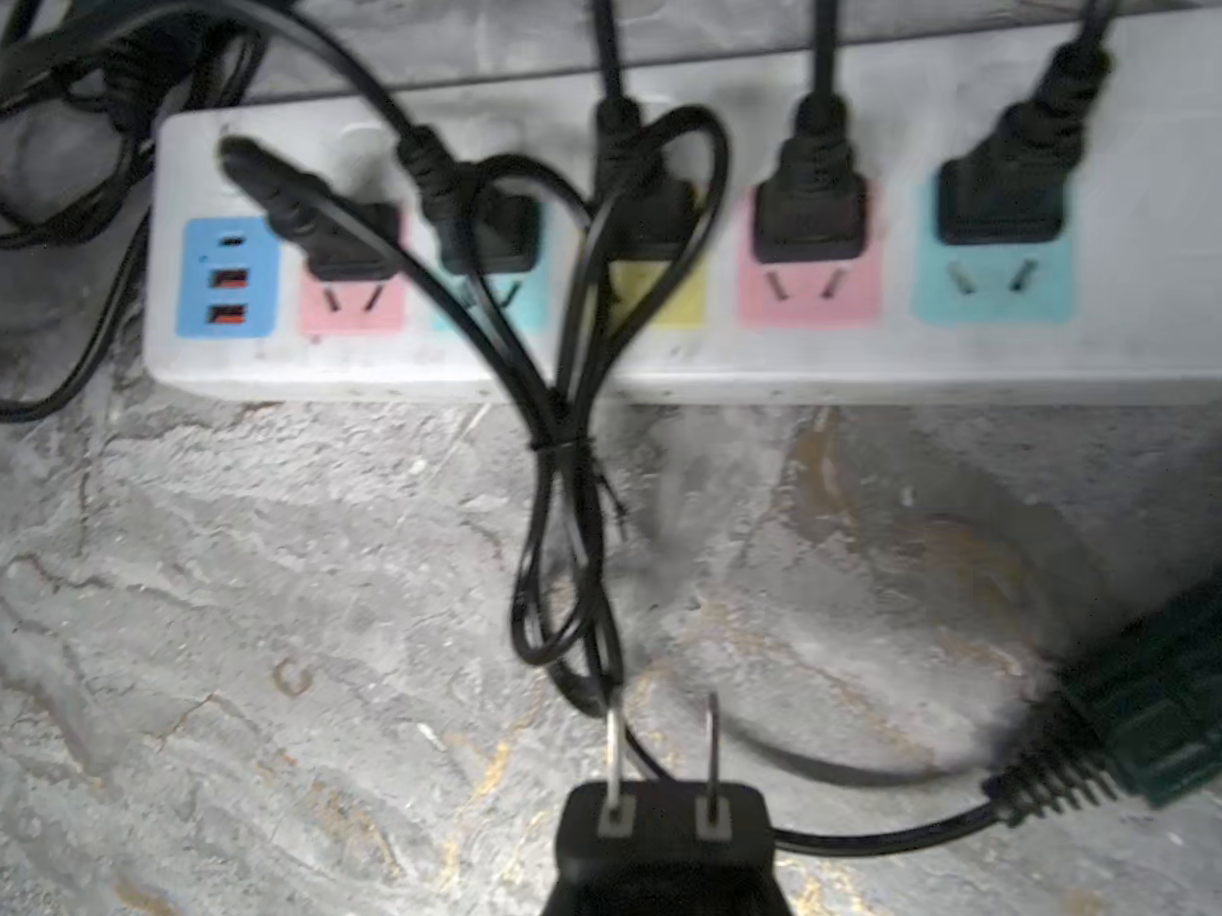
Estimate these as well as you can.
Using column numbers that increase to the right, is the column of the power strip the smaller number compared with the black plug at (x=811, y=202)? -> No.
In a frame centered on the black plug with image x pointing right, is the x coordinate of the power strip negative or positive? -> Positive.
